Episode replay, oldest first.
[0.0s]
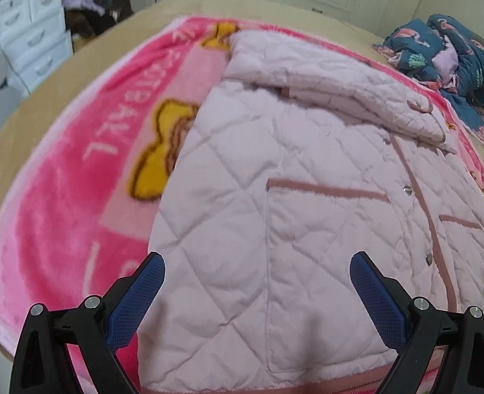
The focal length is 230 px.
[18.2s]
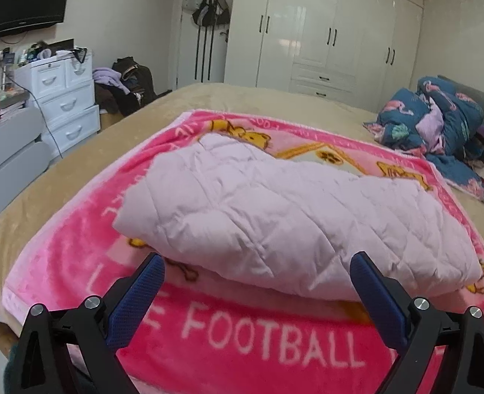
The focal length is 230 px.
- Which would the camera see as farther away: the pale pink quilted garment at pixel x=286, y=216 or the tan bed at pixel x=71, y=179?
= tan bed
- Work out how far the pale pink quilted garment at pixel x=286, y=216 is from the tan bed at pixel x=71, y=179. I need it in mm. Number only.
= 518
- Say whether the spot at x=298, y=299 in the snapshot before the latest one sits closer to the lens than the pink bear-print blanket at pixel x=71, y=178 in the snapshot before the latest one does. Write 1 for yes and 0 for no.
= 1
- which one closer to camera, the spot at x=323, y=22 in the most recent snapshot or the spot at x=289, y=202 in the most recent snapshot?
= spot at x=289, y=202 in the most recent snapshot
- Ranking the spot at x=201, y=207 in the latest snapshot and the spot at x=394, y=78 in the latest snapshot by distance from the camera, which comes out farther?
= spot at x=394, y=78 in the latest snapshot
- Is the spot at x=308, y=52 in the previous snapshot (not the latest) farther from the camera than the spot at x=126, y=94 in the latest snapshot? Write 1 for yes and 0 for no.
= 0
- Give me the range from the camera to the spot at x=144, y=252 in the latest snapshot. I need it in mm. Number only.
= 312
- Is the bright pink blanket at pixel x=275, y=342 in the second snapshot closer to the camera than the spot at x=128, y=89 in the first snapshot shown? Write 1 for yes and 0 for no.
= 1
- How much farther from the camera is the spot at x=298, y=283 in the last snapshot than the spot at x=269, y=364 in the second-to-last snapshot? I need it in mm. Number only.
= 109
